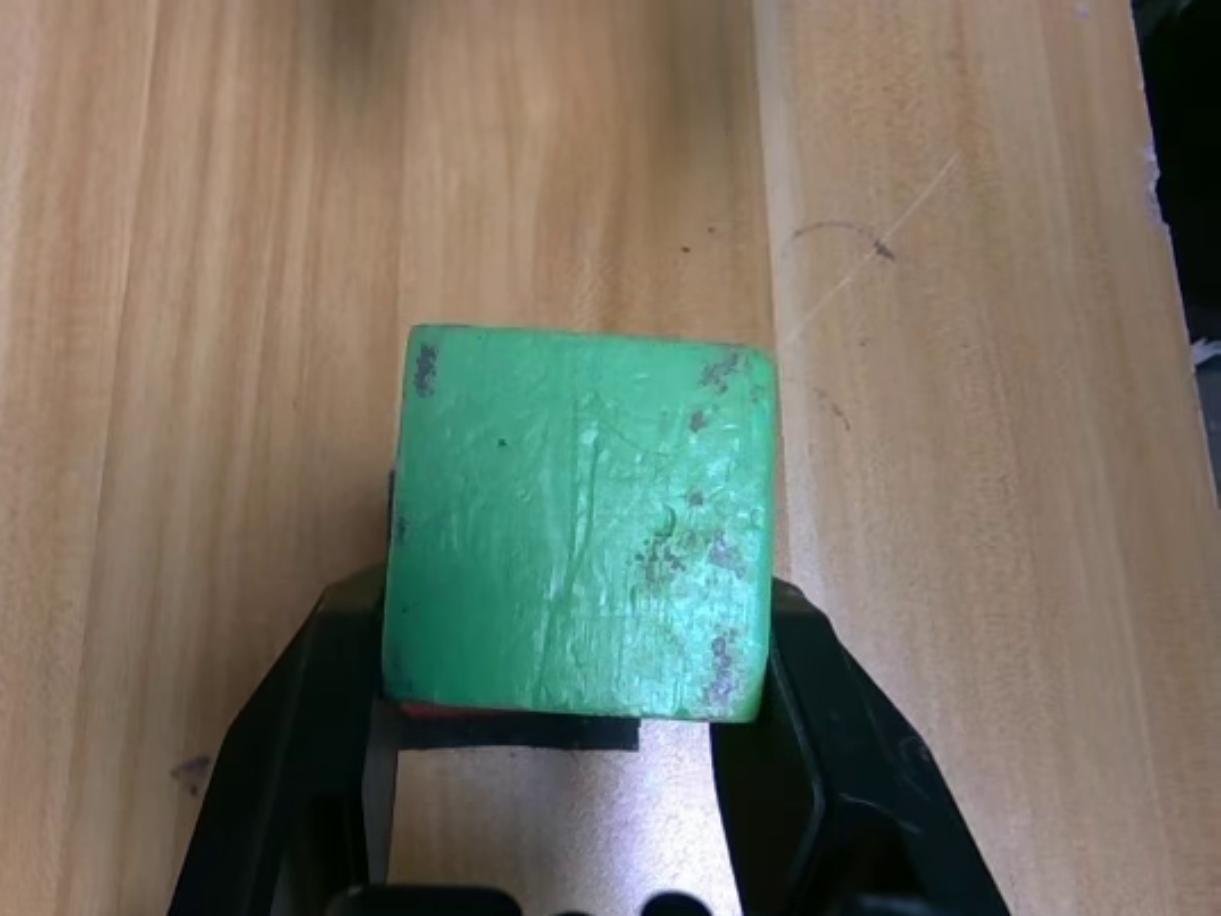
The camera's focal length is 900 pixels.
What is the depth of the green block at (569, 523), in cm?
9.1
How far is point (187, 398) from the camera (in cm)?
18.2
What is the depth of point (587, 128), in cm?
19.9
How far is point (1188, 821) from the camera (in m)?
0.165
